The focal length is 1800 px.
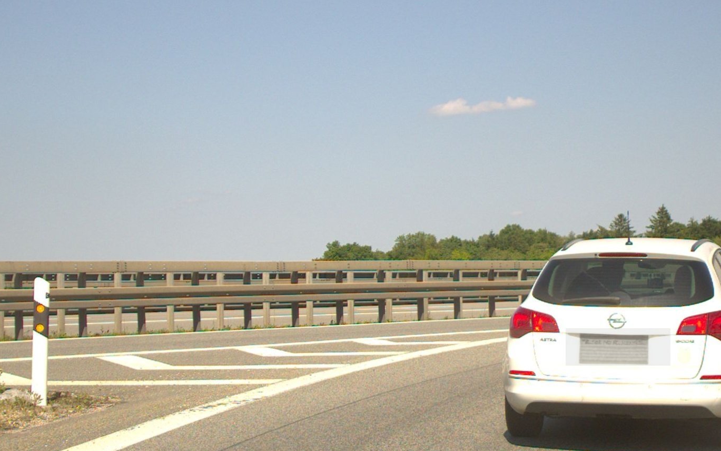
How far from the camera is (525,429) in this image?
38.9ft

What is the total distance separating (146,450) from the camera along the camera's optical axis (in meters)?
12.2

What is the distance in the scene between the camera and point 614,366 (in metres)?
11.7

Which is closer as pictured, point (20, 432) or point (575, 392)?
point (575, 392)

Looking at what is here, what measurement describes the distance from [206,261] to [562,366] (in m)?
18.5

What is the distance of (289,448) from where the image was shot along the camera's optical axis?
487 inches

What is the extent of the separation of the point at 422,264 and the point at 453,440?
21.9 m

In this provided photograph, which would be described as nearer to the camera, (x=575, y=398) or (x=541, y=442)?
(x=575, y=398)

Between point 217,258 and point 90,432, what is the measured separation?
1712 centimetres

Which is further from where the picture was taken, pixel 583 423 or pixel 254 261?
pixel 254 261

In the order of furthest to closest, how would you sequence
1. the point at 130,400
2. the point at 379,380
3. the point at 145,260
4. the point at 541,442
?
the point at 145,260, the point at 379,380, the point at 130,400, the point at 541,442

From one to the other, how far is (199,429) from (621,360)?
335 cm

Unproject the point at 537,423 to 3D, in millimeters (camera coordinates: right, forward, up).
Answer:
(1158, 11807, -1290)

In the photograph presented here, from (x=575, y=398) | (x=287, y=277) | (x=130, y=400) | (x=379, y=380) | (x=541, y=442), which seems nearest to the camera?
(x=575, y=398)

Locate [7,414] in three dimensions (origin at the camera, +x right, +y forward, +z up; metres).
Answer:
(-2.59, 13.26, -1.38)

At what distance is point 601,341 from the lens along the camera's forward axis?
38.5ft

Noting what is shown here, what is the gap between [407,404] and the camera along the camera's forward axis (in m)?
15.5

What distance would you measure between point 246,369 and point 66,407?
4558 mm

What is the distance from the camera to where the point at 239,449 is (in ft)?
40.2

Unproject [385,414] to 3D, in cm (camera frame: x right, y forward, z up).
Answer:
(20, 1470, -153)

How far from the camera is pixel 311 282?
104 feet

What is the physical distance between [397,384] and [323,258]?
1479 cm

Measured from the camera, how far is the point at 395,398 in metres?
16.1
